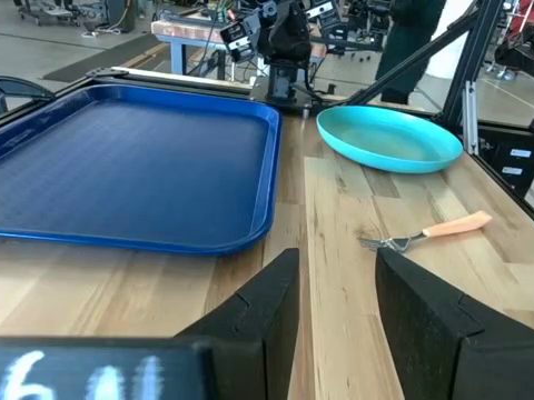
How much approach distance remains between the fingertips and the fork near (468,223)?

Approx. 31 cm

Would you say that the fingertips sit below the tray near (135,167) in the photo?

Yes

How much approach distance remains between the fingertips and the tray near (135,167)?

Approx. 35 cm

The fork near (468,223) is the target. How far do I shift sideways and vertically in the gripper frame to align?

19 cm right; 12 cm down

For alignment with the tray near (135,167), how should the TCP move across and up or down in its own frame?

24 cm left; 6 cm down

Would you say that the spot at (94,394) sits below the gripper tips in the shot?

Yes

